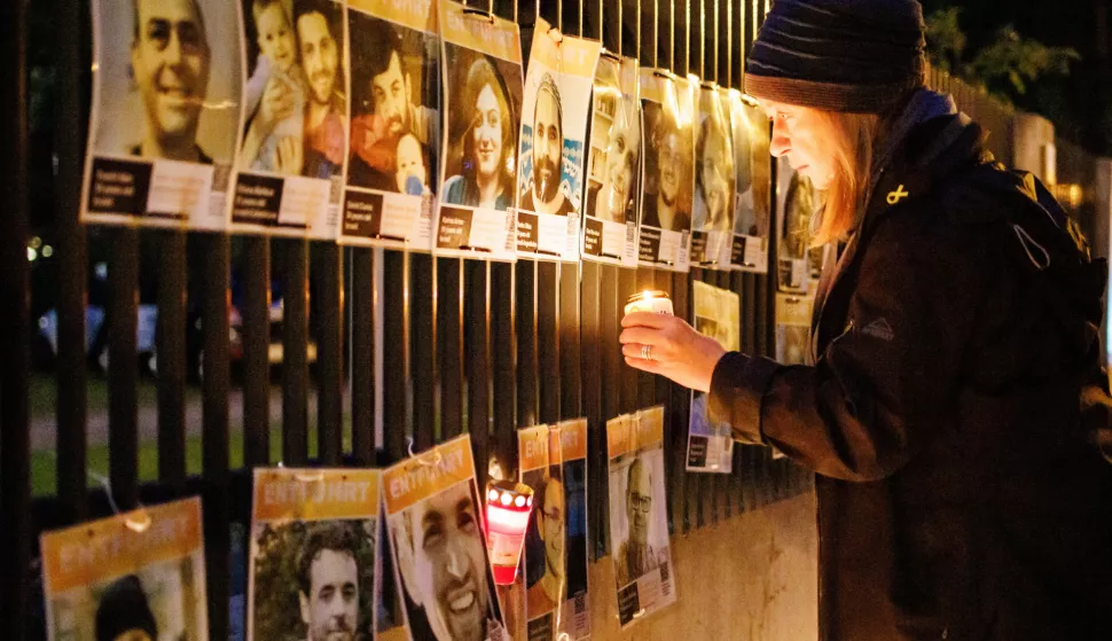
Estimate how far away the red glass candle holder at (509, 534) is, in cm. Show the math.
Endpoints: (512, 484), (504, 585)
True size ≈ 25.5 cm
Apparent size = √((512 - 504)² + (585 - 484)²) = 101 px
Focal length ≈ 1080 px
Depth = focal length · true size / apparent size = 1080 · 25.5 / 101 = 272.7 cm
